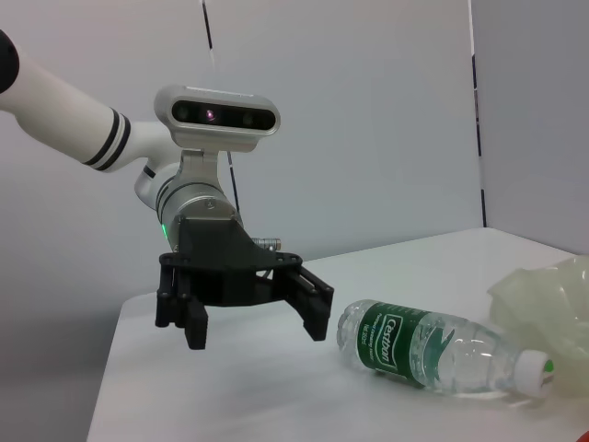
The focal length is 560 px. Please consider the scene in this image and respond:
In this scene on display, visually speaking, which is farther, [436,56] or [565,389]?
[436,56]

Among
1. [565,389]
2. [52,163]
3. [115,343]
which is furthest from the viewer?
[52,163]

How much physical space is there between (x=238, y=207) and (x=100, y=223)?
212mm

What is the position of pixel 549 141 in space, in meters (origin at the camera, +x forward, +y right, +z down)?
(0.766, 0.339, -0.110)

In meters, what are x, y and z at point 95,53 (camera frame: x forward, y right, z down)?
(0.813, -0.297, -0.243)

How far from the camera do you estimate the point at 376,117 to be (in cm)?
90.5

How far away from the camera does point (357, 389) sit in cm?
48.9

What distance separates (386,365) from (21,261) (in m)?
0.615

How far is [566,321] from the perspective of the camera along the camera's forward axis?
519 millimetres

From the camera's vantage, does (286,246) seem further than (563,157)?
Yes

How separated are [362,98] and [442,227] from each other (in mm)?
261

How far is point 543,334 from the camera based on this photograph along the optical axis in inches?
17.01

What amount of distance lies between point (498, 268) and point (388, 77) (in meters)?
0.350

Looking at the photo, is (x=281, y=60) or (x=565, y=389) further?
(x=281, y=60)

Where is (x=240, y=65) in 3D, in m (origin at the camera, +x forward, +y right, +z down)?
(0.855, -0.092, -0.239)

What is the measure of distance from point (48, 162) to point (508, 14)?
70.1 centimetres

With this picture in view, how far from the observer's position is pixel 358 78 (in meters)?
0.888

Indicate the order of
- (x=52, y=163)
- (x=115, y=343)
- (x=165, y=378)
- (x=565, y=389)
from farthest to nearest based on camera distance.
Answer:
(x=52, y=163)
(x=115, y=343)
(x=165, y=378)
(x=565, y=389)

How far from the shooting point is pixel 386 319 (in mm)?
482

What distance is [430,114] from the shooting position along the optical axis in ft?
3.002

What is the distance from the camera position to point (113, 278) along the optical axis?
2.873 feet

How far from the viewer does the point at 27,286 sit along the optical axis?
2.792 ft

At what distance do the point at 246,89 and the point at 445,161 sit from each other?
1.148 feet
